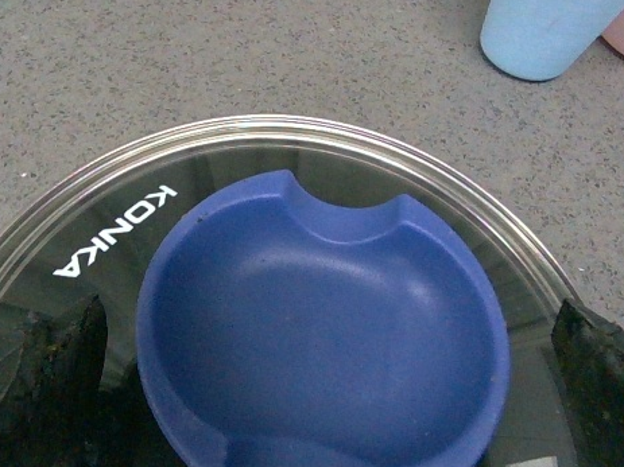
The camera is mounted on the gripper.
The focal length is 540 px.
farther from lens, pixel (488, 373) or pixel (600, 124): pixel (600, 124)
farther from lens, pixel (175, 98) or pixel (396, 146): pixel (175, 98)
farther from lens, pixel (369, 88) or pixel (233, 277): pixel (369, 88)
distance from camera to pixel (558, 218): 11 inches
